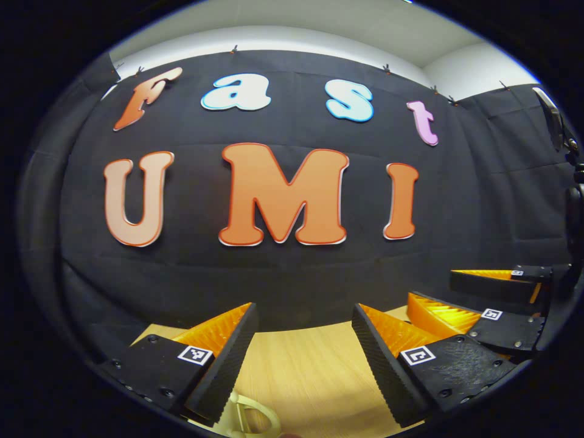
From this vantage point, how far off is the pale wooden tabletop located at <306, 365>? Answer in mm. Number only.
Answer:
400
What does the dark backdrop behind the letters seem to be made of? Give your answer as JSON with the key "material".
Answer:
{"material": "fabric"}
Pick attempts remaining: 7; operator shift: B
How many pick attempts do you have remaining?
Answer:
7 pick attempts
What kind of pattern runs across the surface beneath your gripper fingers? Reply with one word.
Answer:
Woodgrain
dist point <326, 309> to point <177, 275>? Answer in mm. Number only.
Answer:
535
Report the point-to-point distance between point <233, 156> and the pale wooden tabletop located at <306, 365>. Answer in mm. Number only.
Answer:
711
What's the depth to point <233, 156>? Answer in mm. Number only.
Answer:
520
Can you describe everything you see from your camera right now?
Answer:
I see a dark cloth backdrop with large colorful letters on it, spelling 'Fast' above 'UMI'. My two gripper fingers, black with orange-yellow parts and square markers, reach in over a light wooden table, and a second similar gripper is visible at the right. A pale yellow-green object with a curved handle sits at the bottom edge.
